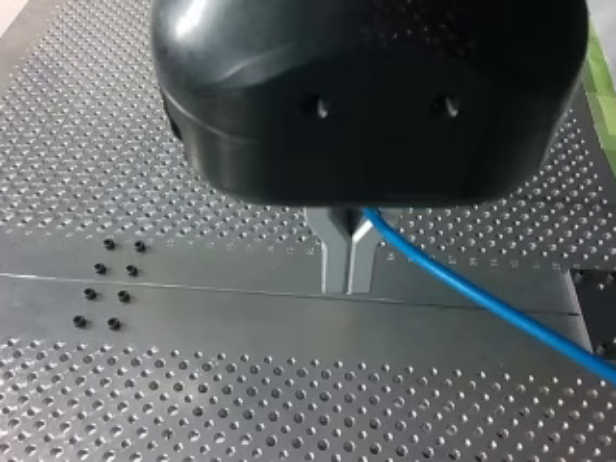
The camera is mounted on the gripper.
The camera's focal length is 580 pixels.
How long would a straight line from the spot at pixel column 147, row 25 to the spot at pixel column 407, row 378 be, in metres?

around 0.639m

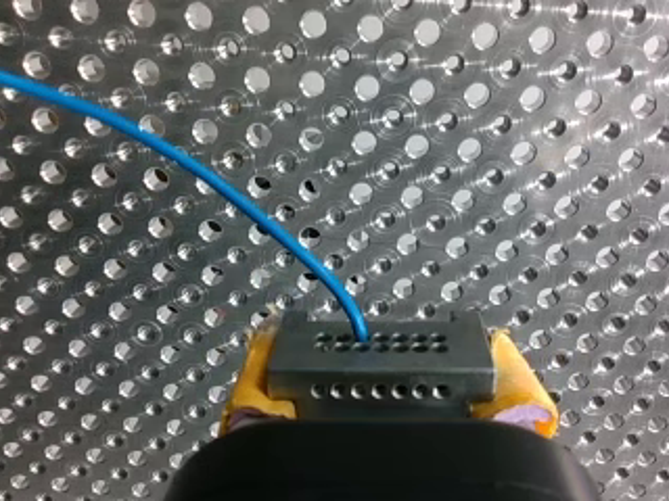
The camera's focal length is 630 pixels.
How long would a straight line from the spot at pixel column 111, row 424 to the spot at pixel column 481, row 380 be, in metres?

around 0.240m

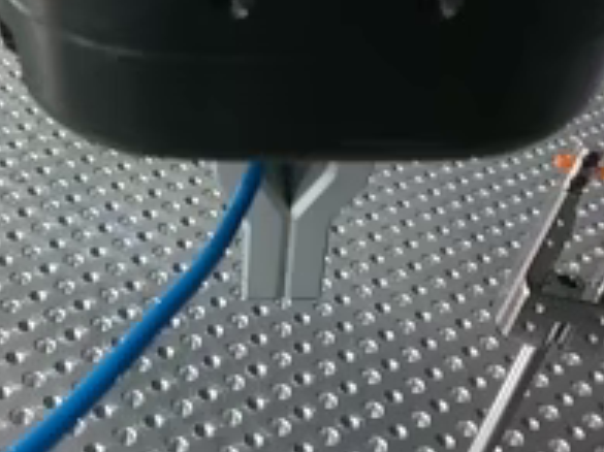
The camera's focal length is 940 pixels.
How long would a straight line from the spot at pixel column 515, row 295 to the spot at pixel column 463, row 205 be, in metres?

around 0.282m

